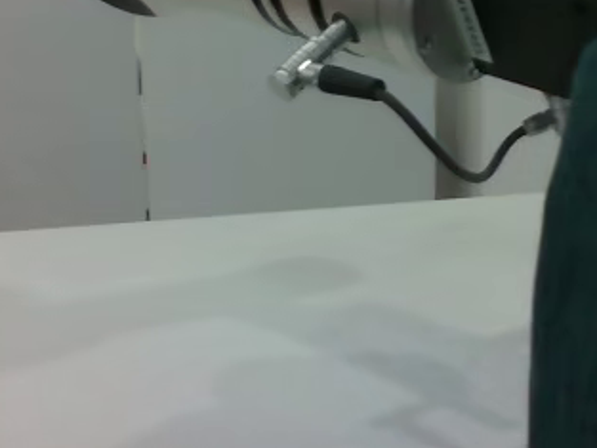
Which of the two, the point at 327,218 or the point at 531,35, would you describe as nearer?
the point at 531,35

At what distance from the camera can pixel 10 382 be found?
0.526 meters

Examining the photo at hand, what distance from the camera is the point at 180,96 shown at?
4.675 ft

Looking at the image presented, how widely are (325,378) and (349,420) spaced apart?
0.040m

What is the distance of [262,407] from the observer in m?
0.505

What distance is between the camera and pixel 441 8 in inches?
14.98

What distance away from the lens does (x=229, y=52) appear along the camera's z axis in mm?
1401

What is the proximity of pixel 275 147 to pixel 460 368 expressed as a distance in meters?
0.915

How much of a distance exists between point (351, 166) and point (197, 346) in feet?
2.936

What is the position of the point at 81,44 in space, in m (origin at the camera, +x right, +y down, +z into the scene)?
(-0.263, -0.218, 1.407)

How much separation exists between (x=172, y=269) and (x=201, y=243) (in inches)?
1.95

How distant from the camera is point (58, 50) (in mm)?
1411

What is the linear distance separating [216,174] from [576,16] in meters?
1.136

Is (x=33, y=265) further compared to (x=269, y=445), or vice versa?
(x=33, y=265)

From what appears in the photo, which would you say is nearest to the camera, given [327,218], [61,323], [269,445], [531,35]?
[531,35]

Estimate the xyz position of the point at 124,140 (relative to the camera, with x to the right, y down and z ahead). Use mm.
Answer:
(-216, -105, 1448)

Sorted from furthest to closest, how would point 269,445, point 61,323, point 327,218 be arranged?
point 327,218 → point 61,323 → point 269,445

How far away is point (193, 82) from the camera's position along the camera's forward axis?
1417mm

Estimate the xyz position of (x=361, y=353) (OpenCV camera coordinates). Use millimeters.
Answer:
(30, 62, 557)

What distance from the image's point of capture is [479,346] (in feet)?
1.866

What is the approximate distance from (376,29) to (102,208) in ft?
3.687

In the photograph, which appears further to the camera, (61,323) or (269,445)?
(61,323)

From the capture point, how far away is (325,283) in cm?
64.7
